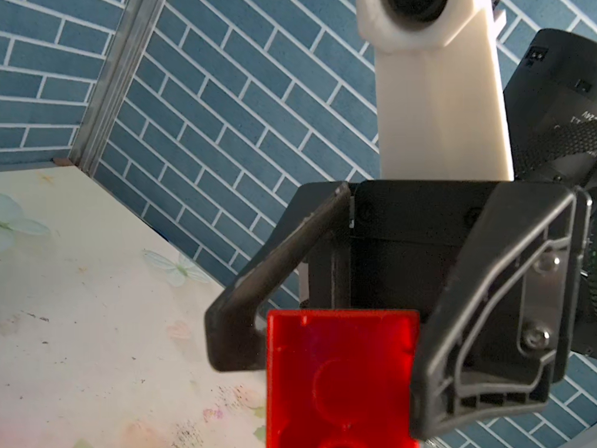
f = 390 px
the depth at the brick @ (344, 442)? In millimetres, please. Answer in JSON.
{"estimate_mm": 73}
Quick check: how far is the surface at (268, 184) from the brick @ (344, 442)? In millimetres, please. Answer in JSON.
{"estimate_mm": 629}
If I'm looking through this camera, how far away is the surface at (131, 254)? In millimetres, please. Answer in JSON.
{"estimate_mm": 635}
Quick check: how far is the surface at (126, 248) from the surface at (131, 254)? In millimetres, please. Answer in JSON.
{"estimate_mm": 13}
